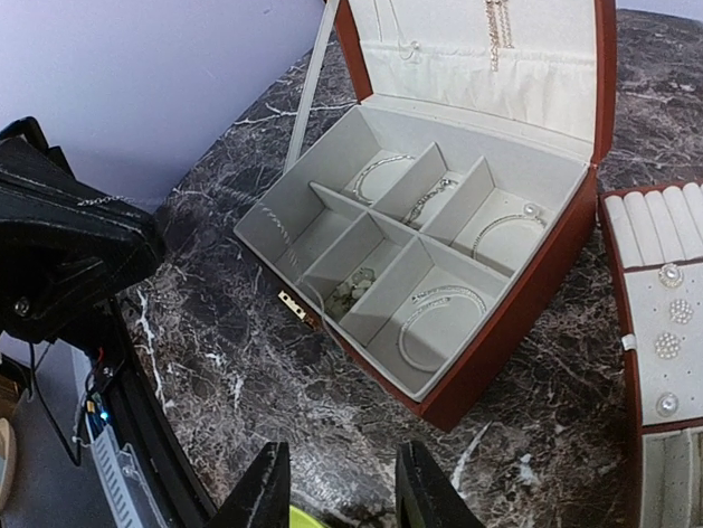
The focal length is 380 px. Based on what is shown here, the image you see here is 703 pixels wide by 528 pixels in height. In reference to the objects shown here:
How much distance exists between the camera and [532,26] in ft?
0.593

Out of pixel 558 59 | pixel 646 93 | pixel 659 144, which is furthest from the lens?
pixel 646 93

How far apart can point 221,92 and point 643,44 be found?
68.4 centimetres

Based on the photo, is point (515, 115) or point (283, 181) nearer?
point (515, 115)

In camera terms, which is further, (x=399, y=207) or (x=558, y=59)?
(x=399, y=207)

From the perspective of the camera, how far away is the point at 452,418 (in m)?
0.198

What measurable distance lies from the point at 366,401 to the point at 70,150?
62.0cm

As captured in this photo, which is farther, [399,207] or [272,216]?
[272,216]

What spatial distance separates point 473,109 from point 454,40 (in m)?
0.053

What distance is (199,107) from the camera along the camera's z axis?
2.093 feet

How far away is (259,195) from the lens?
0.452m

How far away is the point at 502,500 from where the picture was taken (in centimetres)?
17.2

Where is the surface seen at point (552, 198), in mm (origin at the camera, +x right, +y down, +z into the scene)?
(140, -45, 239)

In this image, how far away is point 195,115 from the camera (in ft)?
2.097

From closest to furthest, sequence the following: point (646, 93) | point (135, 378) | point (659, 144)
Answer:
point (659, 144)
point (646, 93)
point (135, 378)

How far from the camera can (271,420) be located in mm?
271

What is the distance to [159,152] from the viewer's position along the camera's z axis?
0.620 metres

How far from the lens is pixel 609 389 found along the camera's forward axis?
0.575 ft

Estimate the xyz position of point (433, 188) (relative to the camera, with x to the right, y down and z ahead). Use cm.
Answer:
(6.9, -6.4, 31.7)

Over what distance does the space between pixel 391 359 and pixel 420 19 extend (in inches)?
9.68

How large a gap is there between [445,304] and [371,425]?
9.4 cm

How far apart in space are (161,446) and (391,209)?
0.988 ft

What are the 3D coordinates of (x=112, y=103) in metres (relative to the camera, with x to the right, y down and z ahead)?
(-0.408, -0.275, 0.528)
